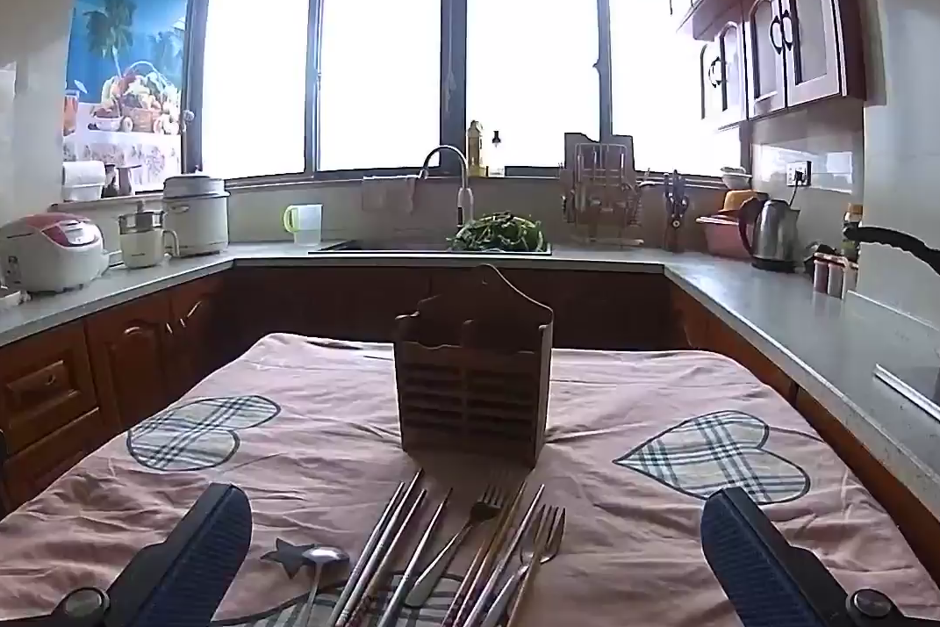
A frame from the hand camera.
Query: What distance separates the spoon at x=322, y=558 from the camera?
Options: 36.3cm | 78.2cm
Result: 36.3cm
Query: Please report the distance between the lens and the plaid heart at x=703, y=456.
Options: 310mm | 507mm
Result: 507mm
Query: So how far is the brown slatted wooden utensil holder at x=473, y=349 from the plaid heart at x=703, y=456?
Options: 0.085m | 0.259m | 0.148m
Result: 0.259m
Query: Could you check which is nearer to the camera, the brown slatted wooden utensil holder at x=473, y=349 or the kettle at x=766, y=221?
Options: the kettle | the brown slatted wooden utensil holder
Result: the brown slatted wooden utensil holder
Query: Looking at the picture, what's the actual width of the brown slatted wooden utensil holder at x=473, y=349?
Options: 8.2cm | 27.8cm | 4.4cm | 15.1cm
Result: 15.1cm
